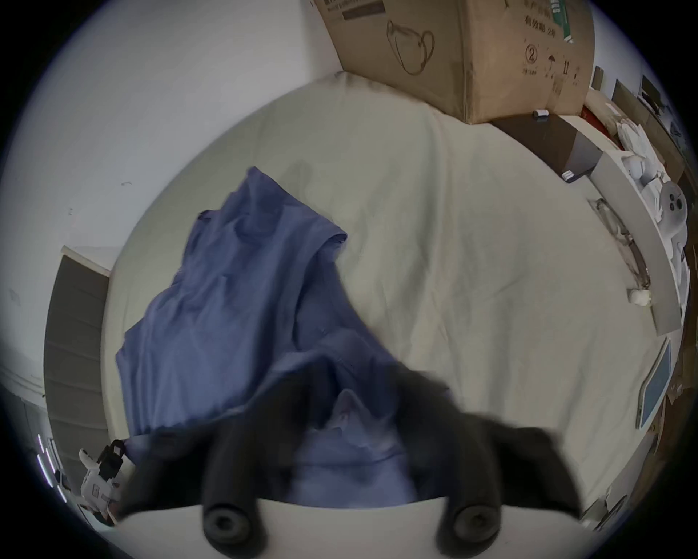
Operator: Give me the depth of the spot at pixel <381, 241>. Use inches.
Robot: I'd say 9.4 in.
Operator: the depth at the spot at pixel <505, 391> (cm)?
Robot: Depth: 15.2 cm.
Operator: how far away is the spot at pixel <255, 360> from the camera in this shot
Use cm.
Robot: Around 21.7 cm.
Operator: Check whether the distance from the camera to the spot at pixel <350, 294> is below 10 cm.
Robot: no
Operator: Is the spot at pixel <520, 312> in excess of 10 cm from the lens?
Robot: yes
